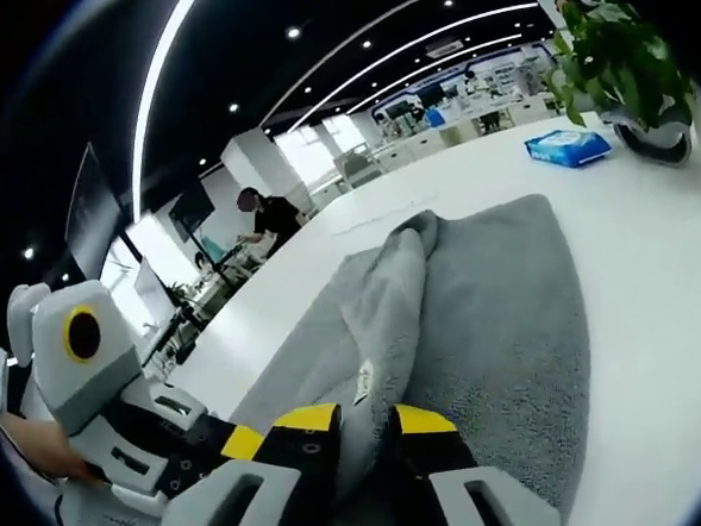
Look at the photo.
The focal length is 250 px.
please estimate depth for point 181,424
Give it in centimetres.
9
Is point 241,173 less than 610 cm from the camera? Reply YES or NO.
YES
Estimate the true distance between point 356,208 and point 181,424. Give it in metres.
0.78
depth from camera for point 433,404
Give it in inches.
5
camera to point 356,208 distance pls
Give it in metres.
0.82
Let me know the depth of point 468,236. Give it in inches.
11
